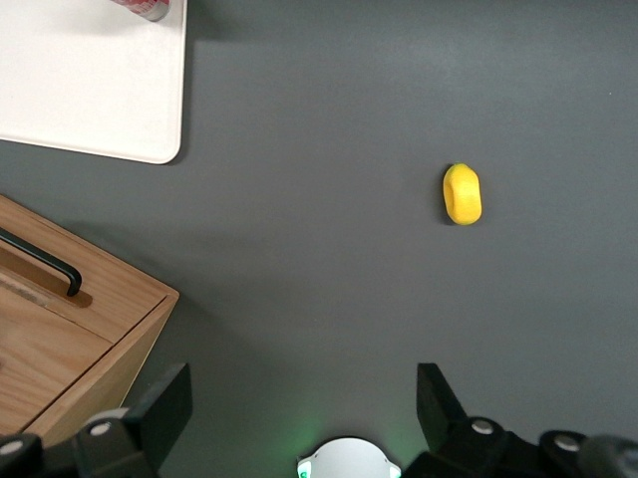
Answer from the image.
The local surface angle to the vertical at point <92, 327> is 1°.
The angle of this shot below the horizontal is 74°.
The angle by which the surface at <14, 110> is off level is 0°.
